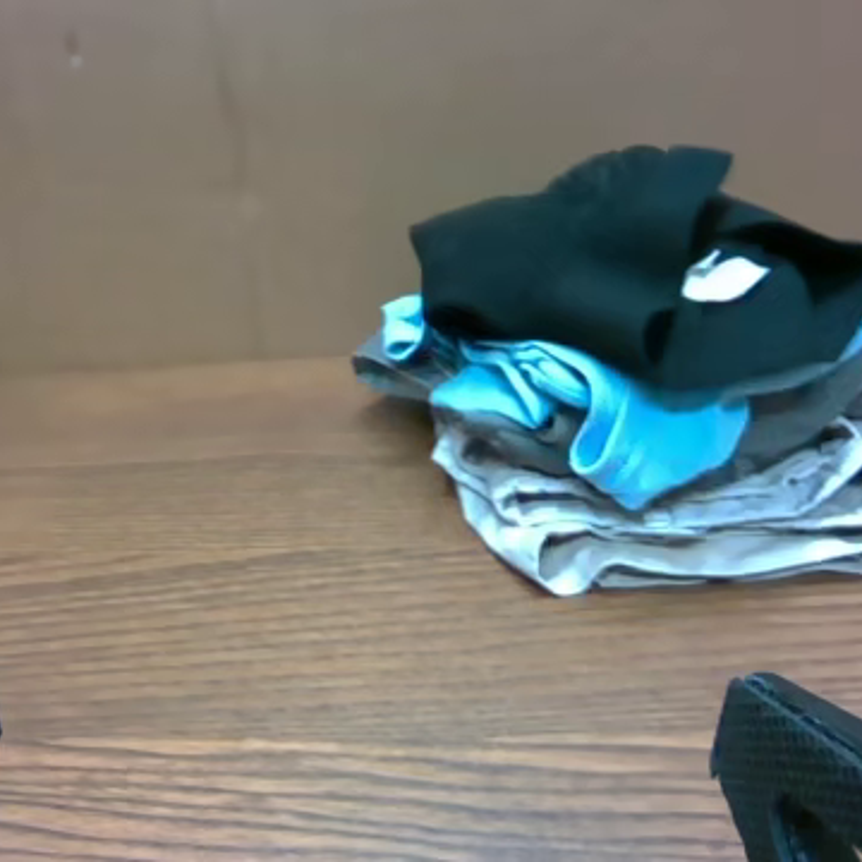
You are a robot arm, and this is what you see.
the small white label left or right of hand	right
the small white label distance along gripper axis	0.259 m
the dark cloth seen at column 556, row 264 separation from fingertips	0.310 m
